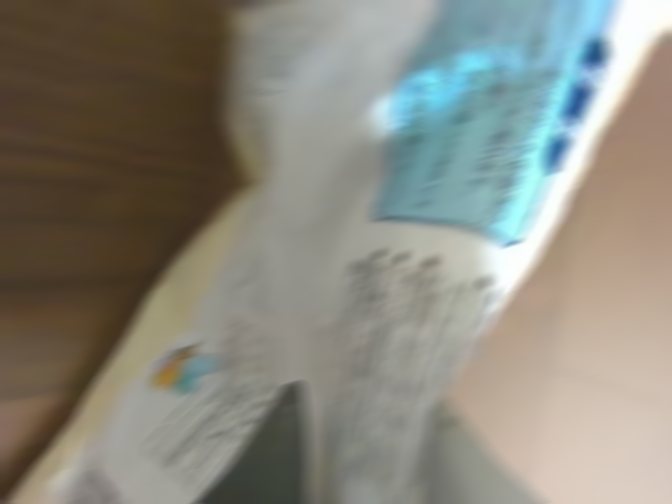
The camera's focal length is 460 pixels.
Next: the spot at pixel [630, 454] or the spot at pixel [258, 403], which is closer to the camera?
spot at pixel [258, 403]
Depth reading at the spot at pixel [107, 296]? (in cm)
14.0
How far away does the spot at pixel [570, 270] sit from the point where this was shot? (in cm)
54.4
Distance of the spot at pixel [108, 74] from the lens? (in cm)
13.2
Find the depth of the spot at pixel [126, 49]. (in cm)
13.5
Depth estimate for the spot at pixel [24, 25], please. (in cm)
11.6
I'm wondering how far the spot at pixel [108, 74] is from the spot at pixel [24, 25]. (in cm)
2.2
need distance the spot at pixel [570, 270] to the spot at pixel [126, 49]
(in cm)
54.3
